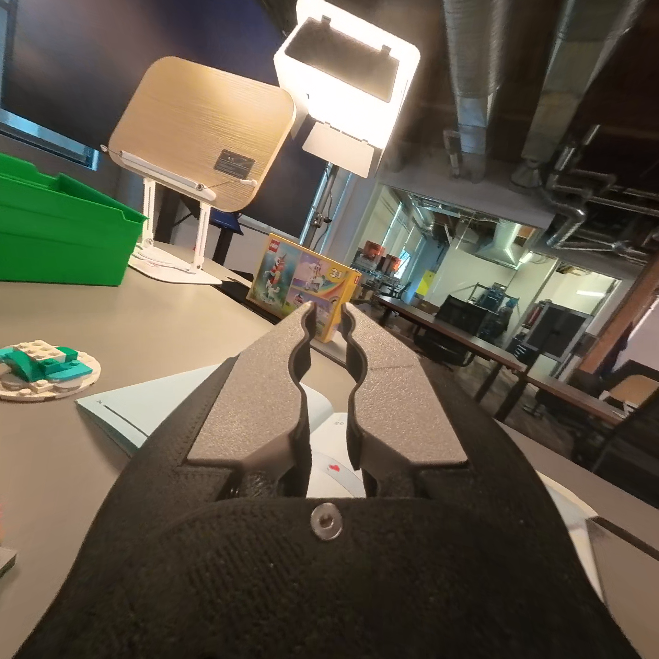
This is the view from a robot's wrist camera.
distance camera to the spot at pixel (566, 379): 4.07 meters
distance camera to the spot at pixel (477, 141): 3.30 meters
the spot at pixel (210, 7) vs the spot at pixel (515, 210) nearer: the spot at pixel (210, 7)
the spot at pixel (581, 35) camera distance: 1.85 meters
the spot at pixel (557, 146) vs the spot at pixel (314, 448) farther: the spot at pixel (557, 146)
